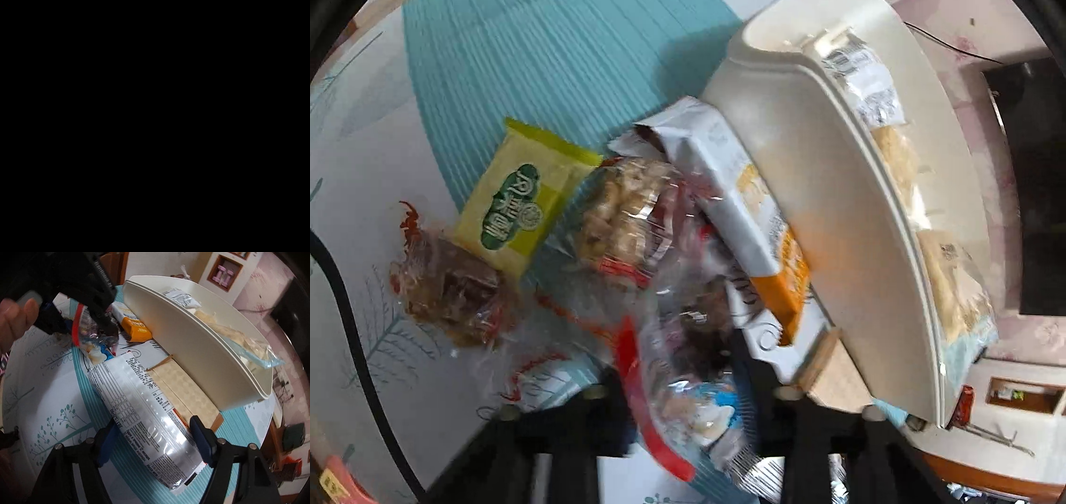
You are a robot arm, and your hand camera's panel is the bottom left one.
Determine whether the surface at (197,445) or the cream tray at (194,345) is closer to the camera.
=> surface at (197,445)
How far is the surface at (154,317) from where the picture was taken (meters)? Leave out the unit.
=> 0.162
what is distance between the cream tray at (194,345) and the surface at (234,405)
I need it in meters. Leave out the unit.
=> 0.095
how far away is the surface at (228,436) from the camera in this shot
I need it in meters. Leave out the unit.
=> 0.152
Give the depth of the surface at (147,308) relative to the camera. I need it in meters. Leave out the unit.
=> 0.160
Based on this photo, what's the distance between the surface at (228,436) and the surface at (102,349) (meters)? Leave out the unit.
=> 0.230
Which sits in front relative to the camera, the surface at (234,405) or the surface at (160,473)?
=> surface at (160,473)
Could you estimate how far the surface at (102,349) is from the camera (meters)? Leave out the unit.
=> 0.145
